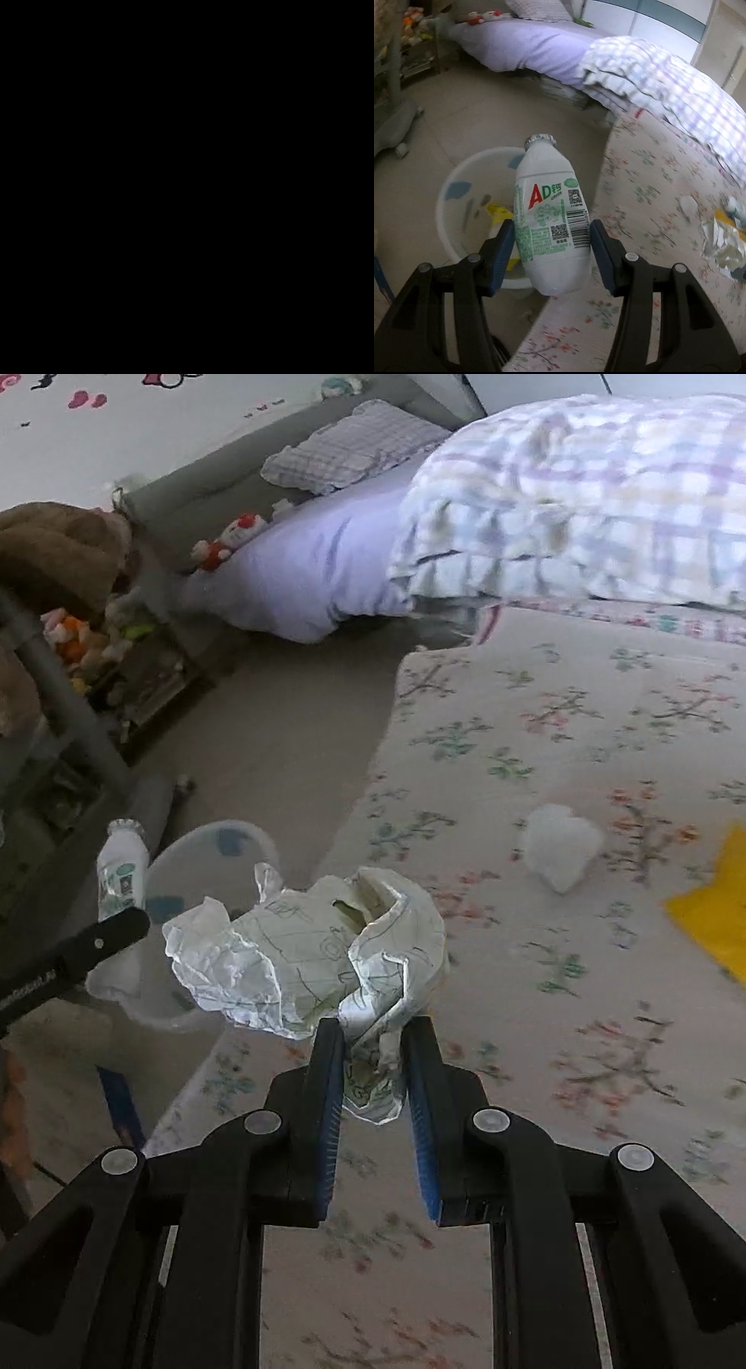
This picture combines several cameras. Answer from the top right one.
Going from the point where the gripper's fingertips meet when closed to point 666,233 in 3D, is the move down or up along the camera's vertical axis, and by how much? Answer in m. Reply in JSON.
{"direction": "down", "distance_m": 0.039}

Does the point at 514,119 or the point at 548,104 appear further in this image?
the point at 548,104

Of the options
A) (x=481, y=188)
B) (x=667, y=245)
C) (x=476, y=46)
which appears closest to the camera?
(x=667, y=245)

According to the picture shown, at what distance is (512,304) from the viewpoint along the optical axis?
1.221 feet

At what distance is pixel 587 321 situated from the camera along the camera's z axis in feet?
0.457

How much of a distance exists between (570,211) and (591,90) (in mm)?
541

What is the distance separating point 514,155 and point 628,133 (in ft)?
0.734

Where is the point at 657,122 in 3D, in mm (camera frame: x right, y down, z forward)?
(239, -151, 361)

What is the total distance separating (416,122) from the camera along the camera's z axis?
2.060 feet

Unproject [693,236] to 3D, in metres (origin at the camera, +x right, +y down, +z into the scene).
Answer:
(0.221, 0.085, 0.222)

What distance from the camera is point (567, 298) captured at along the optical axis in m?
0.161

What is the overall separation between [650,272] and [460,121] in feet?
2.850

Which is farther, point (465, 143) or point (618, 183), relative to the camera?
point (465, 143)

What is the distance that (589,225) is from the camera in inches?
4.42

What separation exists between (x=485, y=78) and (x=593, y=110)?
74.2 centimetres

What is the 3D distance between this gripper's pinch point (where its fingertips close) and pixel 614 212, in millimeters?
114

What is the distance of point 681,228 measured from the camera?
225 millimetres

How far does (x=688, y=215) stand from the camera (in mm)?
241

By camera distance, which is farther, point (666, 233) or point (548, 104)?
point (548, 104)

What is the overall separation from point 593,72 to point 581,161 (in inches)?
13.94

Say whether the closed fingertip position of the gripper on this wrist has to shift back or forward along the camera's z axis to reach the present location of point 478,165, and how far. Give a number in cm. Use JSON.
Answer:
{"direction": "forward", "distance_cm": 9.7}

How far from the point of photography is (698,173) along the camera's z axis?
1.031 ft

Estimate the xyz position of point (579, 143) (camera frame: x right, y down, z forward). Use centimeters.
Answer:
(8.8, -18.5, 75.7)

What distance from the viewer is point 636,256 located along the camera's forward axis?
0.254 ft

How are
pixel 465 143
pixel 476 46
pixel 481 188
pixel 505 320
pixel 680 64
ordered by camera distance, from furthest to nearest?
1. pixel 476 46
2. pixel 465 143
3. pixel 680 64
4. pixel 505 320
5. pixel 481 188

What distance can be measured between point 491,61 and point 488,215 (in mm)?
920

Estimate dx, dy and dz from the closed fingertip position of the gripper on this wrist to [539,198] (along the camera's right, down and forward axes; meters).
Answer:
(-0.007, -0.022, -0.017)
